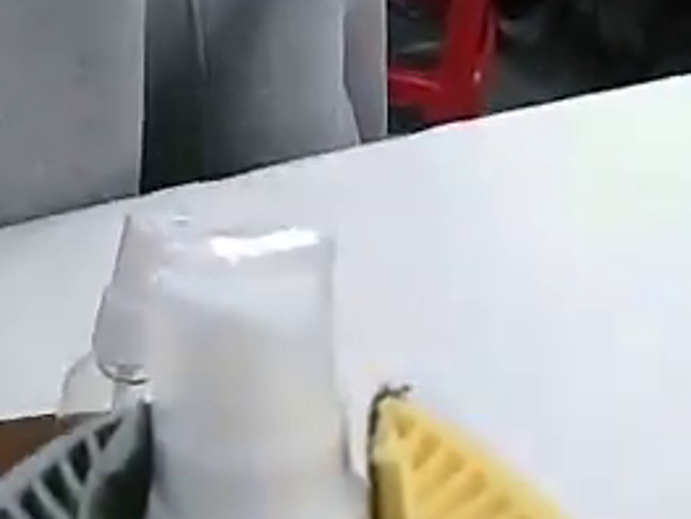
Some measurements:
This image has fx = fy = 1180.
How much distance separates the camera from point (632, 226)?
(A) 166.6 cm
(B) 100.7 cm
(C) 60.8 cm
(C)
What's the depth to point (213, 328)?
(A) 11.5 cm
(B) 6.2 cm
(A)
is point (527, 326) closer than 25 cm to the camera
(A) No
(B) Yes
(A)
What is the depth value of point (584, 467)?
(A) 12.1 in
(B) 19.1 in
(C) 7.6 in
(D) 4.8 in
(B)
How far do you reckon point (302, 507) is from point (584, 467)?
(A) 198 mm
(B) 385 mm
(B)
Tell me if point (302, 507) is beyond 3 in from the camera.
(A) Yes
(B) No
(A)
